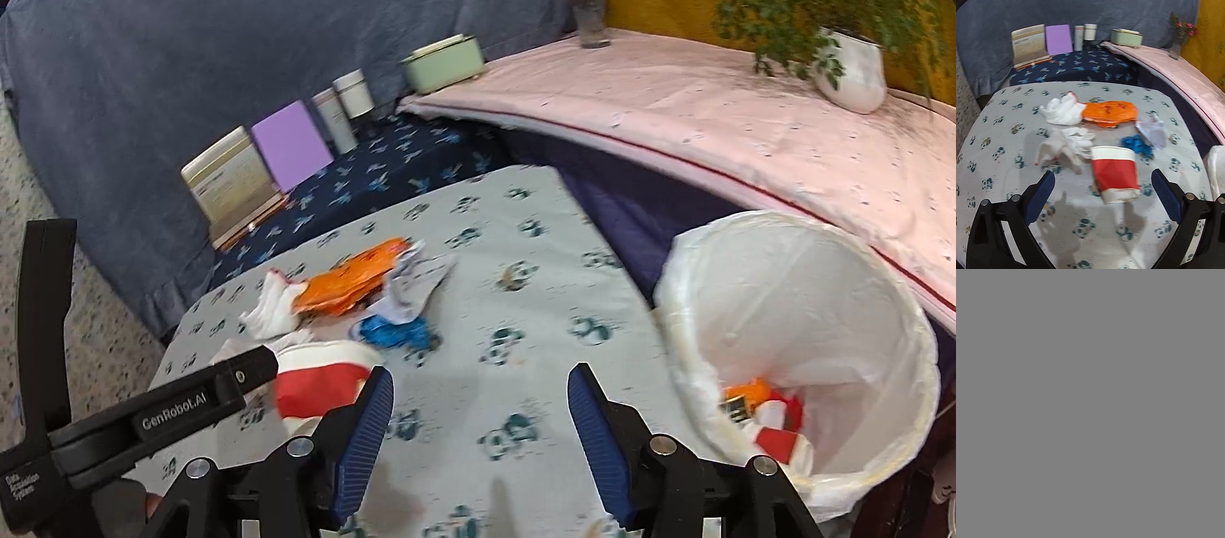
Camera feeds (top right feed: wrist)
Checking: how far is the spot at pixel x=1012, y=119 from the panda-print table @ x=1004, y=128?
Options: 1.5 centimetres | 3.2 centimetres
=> 3.2 centimetres
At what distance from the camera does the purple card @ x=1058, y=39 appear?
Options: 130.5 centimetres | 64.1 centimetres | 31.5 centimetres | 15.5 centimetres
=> 64.1 centimetres
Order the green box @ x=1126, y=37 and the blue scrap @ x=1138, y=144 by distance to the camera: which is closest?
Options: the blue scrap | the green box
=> the blue scrap
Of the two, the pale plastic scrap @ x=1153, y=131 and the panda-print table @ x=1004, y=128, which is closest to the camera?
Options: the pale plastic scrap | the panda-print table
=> the pale plastic scrap
